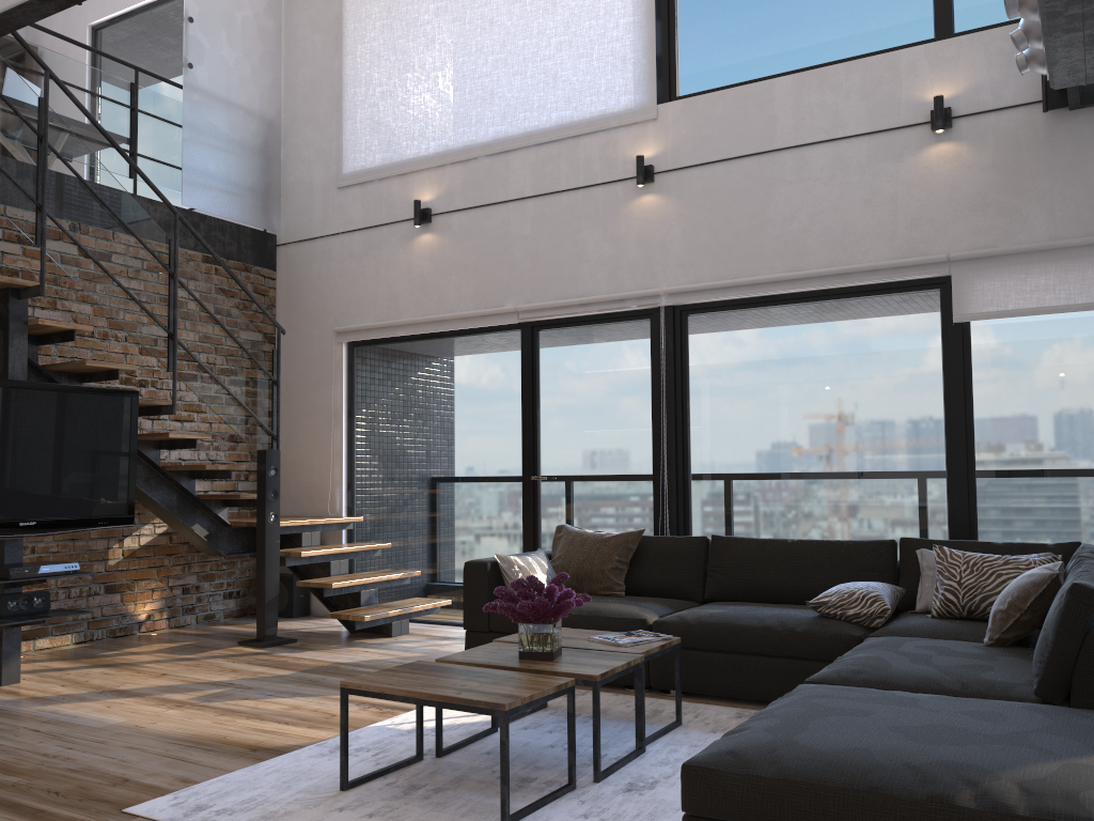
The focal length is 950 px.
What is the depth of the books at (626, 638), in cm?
380.3
